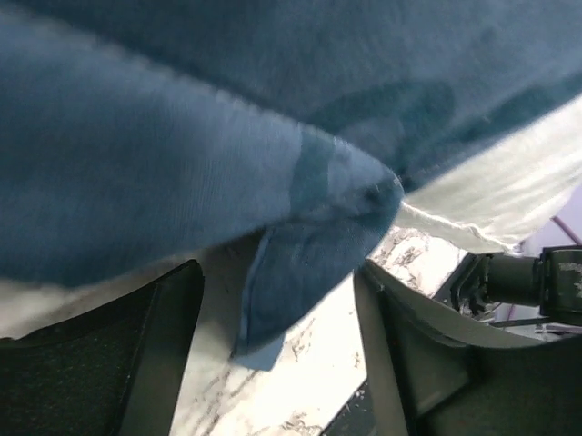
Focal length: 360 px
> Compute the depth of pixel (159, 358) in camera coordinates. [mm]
About 99 mm from the camera.
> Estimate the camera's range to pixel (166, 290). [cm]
10.6 cm.
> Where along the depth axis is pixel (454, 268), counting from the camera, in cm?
Close to 41.8 cm.
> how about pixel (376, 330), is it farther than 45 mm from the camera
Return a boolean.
True
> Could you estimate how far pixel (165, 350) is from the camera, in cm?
Close to 10.4 cm.
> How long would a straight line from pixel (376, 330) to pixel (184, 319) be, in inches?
~2.5 in
